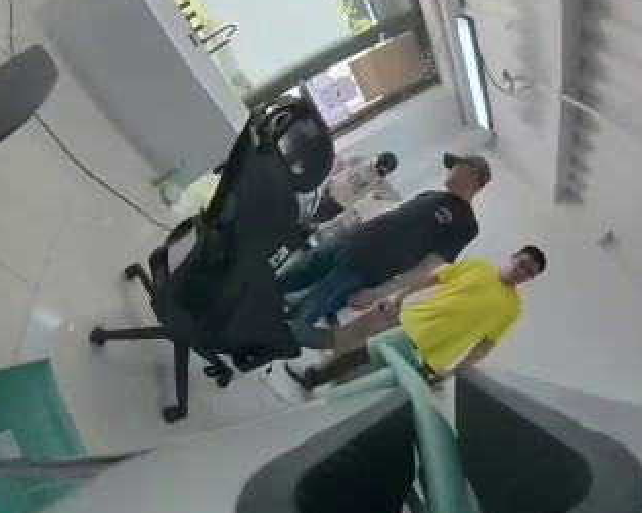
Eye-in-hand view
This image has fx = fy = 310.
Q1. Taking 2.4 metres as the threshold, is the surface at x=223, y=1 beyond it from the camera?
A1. yes

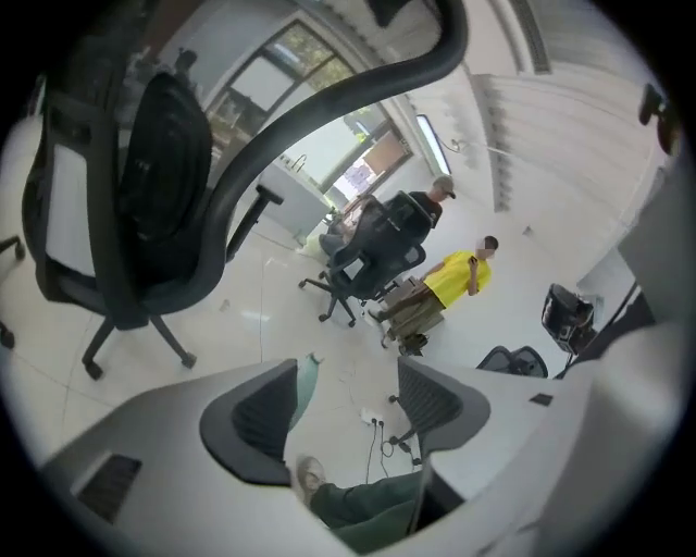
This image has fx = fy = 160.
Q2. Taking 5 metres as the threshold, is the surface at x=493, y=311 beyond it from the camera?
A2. no

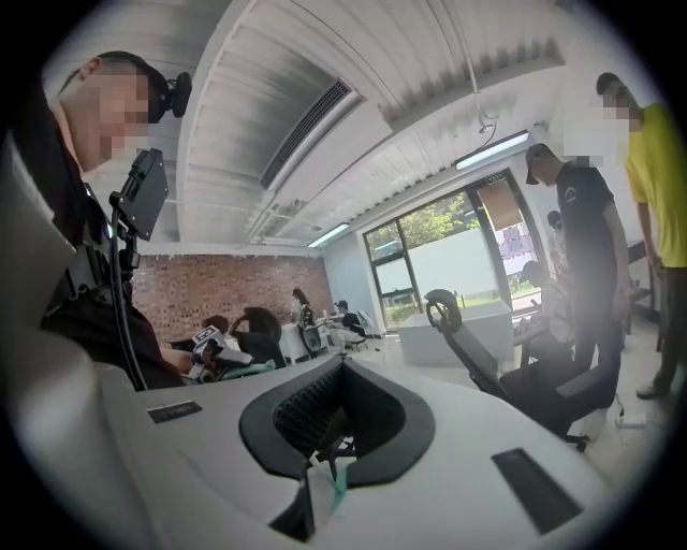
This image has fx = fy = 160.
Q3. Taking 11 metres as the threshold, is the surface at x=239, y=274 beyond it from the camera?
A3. no

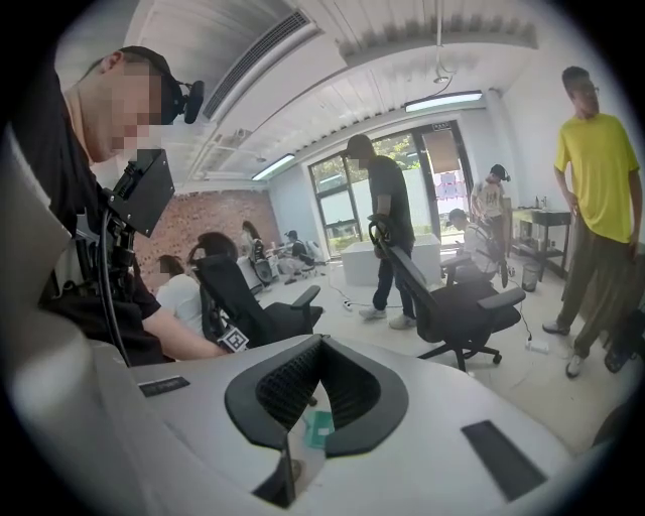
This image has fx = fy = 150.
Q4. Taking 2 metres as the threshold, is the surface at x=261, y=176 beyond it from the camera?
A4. yes

